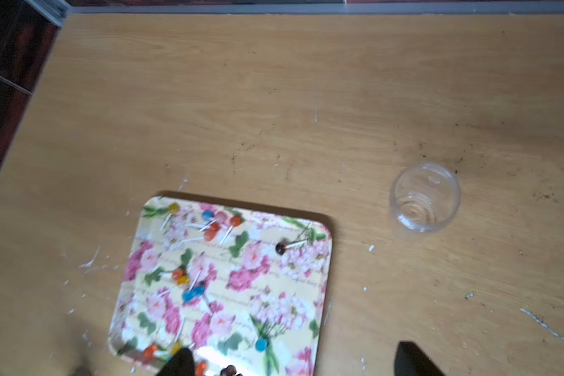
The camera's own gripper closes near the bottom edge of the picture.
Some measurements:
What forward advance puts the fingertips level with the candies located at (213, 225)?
That'd be 27.5 cm.
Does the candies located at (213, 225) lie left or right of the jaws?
Left for the candies located at (213, 225).
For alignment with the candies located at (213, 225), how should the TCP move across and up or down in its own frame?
It's 10.9 cm to the left and 12.0 cm down in the gripper's frame.
